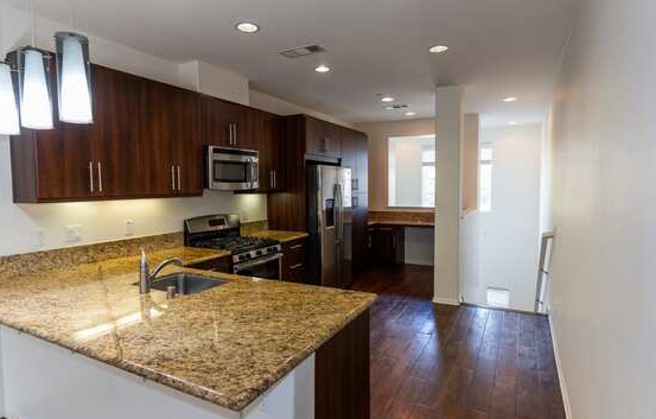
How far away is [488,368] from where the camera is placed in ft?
9.84

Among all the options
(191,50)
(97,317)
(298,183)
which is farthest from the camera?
(298,183)

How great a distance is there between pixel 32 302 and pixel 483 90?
4.82 m

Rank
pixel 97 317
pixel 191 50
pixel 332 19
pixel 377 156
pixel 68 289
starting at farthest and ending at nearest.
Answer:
pixel 377 156 > pixel 191 50 > pixel 332 19 > pixel 68 289 > pixel 97 317

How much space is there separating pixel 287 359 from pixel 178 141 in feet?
8.05

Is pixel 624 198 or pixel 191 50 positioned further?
pixel 191 50

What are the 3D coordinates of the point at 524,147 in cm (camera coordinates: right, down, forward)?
(391, -123, 743)

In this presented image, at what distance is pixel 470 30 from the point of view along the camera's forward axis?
9.27 feet

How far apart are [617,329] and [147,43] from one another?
3.45 meters

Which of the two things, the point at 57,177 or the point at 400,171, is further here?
the point at 400,171

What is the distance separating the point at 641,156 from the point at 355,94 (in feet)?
12.9

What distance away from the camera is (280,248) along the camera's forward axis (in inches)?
155

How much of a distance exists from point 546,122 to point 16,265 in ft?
22.0

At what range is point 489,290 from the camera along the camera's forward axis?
8184mm

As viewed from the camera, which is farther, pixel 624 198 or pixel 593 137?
pixel 593 137

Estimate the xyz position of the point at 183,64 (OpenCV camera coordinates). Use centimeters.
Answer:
(-137, -137, 349)

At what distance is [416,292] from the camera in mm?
5114

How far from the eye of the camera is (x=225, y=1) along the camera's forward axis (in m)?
2.33

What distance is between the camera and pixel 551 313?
149 inches

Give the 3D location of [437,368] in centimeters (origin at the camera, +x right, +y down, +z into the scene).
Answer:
(87, 127, 300)

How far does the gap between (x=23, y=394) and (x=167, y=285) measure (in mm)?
1082

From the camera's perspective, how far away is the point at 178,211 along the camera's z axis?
11.5 ft

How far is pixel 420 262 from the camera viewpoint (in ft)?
22.7
